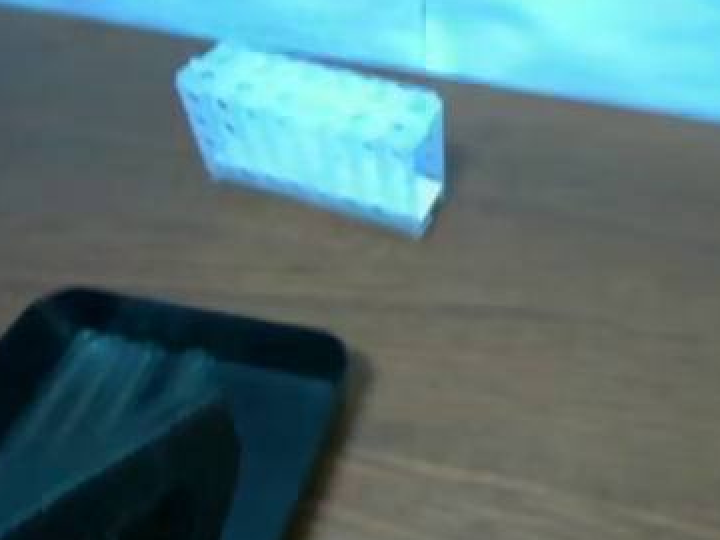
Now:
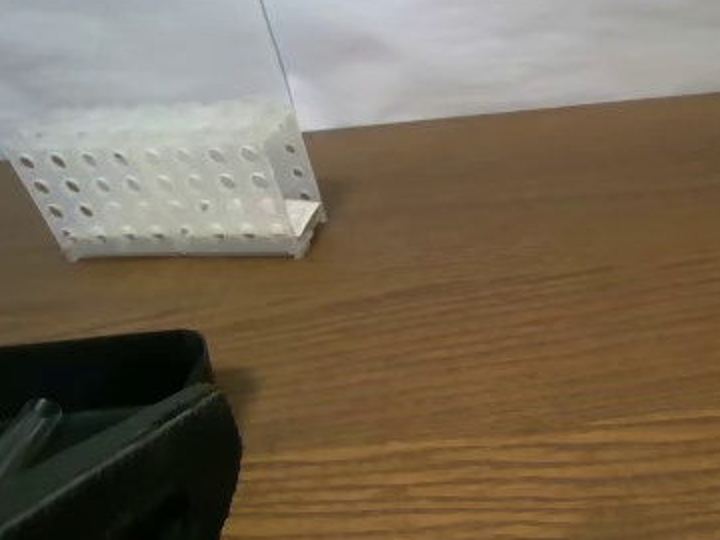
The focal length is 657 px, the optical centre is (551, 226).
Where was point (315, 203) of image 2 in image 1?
[438, 183]
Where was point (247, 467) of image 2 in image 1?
[361, 461]
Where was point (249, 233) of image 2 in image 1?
[377, 206]
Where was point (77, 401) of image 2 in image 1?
[227, 353]
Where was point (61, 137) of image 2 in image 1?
[228, 82]
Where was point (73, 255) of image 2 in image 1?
[215, 176]
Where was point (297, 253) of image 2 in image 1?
[415, 235]
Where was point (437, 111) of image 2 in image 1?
[560, 88]
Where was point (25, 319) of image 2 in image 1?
[174, 237]
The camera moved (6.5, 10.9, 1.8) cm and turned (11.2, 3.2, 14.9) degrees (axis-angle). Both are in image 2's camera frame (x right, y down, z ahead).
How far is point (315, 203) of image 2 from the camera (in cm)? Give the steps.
Same point in image 1: (438, 183)
Lens distortion: small
Without the rotation = (438, 183) rotated by (-11.2, -3.2, -14.9) degrees = (408, 347)
Disparity in y = 347 − 203 = 144 px
Pixels from centre = 347 − 226 = 121 px
Depth = (focal length × move down − pixels from centre × move ahead) / disparity = (657 × 10.9 − 121 × 1.8) / 144 = (7161.3 − 217.8) / 144 = 6943.5 / 144 = 48.2 cm
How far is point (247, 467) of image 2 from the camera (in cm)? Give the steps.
Same point in image 1: (361, 461)
Lens distortion: small
Without the rotation = (361, 461) rotated by (-11.2, -3.2, -14.9) degrees = (392, 676)
Disparity in y = 676 − 467 = 209 px
Pixels from centre = 676 − 226 = 450 px
Depth = (focal length × move down − pixels from centre × move ahead) / disparity = (657 × 10.9 − 450 × 1.8) / 209 = (7161.3 − 810) / 209 = 6351.3 / 209 = 30.4 cm
